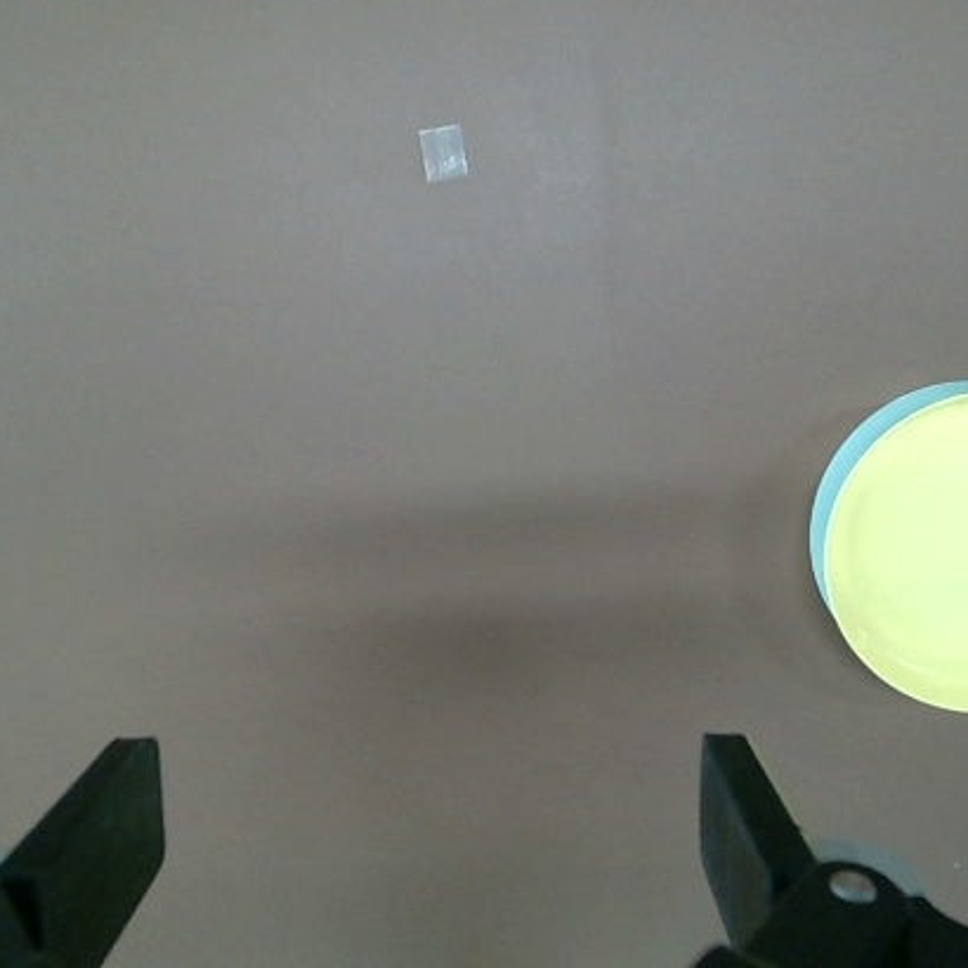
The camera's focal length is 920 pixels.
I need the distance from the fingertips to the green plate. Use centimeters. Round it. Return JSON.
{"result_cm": 41}
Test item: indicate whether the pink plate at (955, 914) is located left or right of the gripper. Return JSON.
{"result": null}
